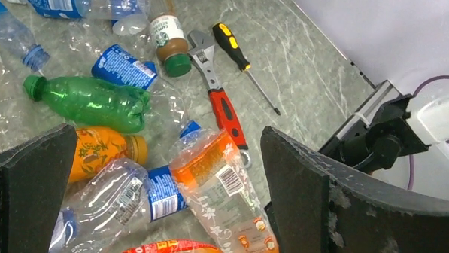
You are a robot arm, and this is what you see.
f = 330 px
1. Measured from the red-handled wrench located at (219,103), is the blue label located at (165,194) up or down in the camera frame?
Down.
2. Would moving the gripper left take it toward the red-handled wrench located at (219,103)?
No.
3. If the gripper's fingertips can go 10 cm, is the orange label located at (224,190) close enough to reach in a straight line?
No.
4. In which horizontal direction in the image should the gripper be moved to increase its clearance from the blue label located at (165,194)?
Right.
